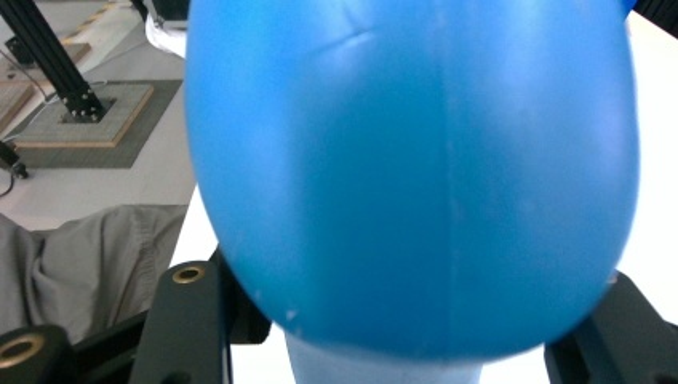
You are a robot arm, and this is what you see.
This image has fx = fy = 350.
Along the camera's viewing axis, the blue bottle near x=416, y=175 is 4.8cm out.
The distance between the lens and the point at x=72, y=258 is 35.8cm.
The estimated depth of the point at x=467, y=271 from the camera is 5.2cm.
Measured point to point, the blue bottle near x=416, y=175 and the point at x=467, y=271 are 1.7cm apart.
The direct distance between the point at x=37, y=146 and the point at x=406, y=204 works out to 173.4cm.
